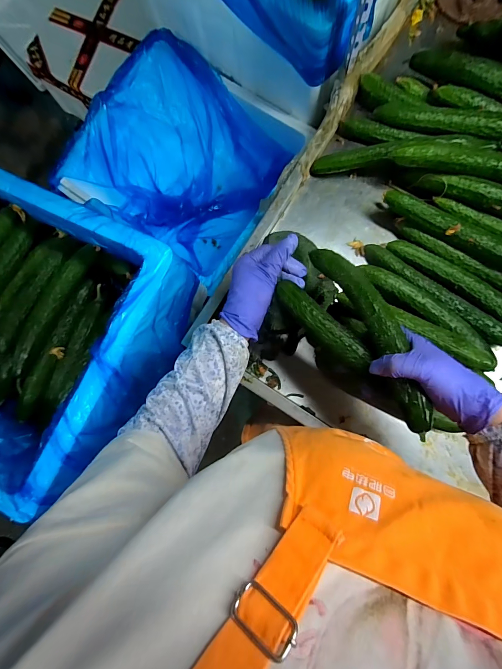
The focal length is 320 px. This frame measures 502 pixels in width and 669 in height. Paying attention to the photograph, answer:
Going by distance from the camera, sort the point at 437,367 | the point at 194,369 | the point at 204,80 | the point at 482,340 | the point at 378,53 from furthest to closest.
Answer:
the point at 204,80, the point at 378,53, the point at 482,340, the point at 194,369, the point at 437,367

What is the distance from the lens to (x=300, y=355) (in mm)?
523

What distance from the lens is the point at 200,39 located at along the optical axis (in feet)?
2.032

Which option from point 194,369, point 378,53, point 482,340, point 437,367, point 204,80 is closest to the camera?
point 437,367

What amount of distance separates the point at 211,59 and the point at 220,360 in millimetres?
643

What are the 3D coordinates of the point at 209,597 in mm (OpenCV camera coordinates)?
(-21, 134, 161)

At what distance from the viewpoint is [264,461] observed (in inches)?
9.29

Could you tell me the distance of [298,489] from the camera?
21.2 centimetres

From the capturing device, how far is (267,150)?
67.9 cm

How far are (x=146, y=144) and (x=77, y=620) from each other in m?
0.864

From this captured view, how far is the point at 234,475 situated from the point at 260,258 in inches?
10.84

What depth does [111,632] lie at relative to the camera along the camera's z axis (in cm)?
14.6

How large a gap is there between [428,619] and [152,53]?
0.920 metres

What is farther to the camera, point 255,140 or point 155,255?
point 255,140

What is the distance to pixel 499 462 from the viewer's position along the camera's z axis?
0.308 m

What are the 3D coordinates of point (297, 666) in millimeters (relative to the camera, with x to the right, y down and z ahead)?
(21, 148, 142)

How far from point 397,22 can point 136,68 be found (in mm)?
496

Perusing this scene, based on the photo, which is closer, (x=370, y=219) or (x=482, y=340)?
(x=482, y=340)

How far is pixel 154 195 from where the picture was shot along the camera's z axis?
0.794 meters

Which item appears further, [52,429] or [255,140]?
[255,140]

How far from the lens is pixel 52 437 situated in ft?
1.255

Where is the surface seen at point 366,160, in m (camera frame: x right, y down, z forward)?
(0.184, -0.278, 0.506)

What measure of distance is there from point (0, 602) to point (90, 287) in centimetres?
43.9
